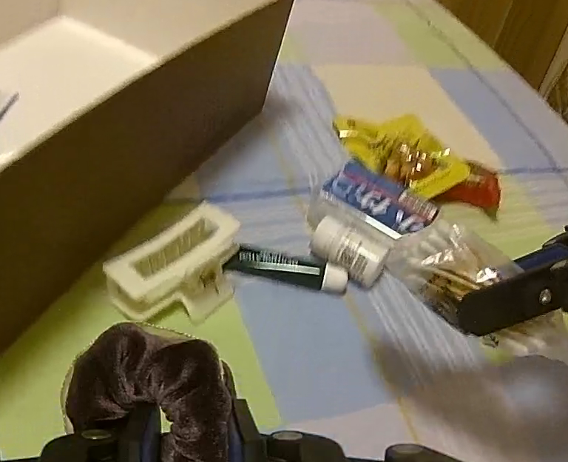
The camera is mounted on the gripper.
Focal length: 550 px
Q: Work out which of the surface at (439, 188) and the surface at (389, 232) is closer to the camera.
a) the surface at (389, 232) b) the surface at (439, 188)
A: a
Q: please estimate depth for the surface at (526, 114)
a) 56.1 centimeters b) 39.9 centimeters
A: a
Q: I want to know how far the surface at (117, 76) is from the camera.
a) 29.2 centimeters b) 43.9 centimeters
A: b
Q: Tell which is farther away: the surface at (13, 161) or the surface at (430, 420).
a) the surface at (13, 161) b) the surface at (430, 420)
A: b
Q: Quick sanity check: the surface at (529, 175) more than 60 centimeters out from the camera?
a) No b) Yes
A: a
